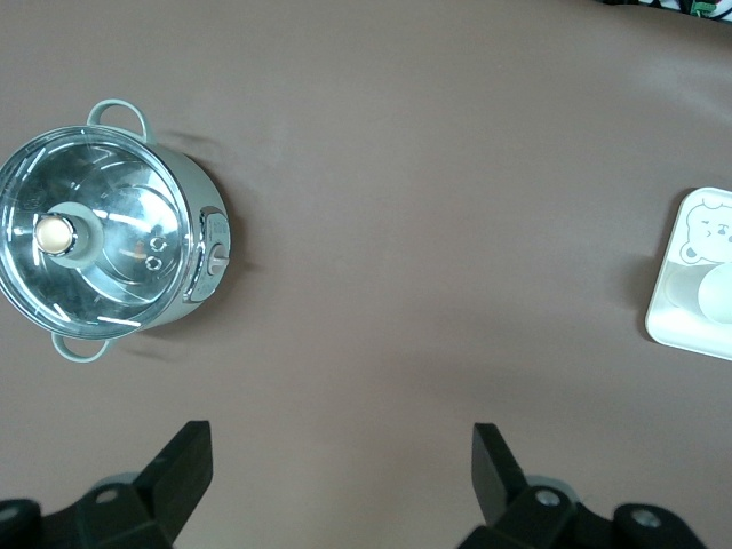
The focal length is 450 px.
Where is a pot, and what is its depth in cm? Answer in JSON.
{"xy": [116, 239], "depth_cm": 56.1}
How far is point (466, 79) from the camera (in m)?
0.599
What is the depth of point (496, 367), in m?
0.633
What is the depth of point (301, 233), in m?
0.625
